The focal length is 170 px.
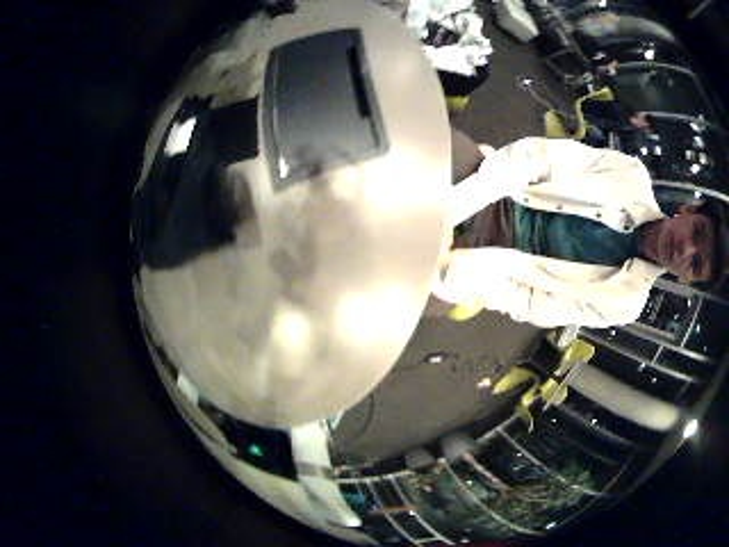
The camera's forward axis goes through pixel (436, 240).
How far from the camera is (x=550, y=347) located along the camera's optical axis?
211.7cm

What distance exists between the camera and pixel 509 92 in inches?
45.19

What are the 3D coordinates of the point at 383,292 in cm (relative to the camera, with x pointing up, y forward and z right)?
(-6.5, 20.4, -6.7)

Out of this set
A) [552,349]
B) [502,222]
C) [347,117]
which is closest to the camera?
[347,117]

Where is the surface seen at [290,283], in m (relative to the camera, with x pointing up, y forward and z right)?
(-0.048, 0.150, -0.164)

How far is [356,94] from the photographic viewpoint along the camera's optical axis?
14.8cm

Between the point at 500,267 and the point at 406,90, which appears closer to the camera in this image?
the point at 406,90

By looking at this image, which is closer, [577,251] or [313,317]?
[313,317]

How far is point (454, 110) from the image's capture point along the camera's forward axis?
1.900 feet

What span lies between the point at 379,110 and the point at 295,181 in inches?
4.84

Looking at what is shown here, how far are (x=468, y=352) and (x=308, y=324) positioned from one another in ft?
5.26

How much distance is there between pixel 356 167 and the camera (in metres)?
0.17

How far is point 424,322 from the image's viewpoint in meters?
1.13

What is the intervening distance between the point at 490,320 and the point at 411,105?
1649mm

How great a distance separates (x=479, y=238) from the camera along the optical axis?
50.1 cm

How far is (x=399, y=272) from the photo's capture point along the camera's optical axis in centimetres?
21.0

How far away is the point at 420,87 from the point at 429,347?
1.44 metres

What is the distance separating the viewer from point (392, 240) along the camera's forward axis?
20.0 centimetres

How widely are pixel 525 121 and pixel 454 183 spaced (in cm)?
149.0

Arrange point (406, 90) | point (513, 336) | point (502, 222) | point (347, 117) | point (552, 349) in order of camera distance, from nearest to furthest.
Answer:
point (347, 117), point (406, 90), point (502, 222), point (513, 336), point (552, 349)

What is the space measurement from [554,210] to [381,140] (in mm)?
437

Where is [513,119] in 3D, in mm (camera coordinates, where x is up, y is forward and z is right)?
(1047, 1203, 659)

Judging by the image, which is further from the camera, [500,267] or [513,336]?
[513,336]
